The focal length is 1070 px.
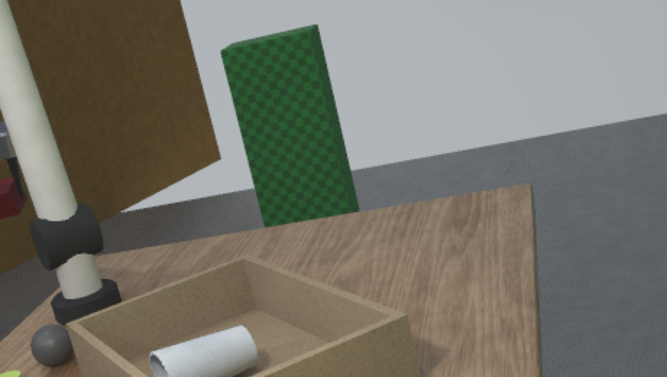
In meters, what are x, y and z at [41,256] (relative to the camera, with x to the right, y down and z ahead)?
(-0.428, 0.099, 1.538)

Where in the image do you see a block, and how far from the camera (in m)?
(5,198), 1.816 m

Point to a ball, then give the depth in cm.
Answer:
(51, 345), 135.0 cm

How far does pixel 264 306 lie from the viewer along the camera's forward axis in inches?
54.96

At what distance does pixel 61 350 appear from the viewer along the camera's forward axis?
1.355m

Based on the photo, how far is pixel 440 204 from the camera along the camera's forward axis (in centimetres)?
171.7

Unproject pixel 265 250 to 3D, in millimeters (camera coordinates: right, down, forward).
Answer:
(-107, 98, 1685)

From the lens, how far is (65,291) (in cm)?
153.9

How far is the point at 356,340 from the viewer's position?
1.066 m

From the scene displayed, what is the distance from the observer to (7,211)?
6.015 ft

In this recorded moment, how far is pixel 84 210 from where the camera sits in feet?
5.027

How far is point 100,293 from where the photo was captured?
153.1 cm
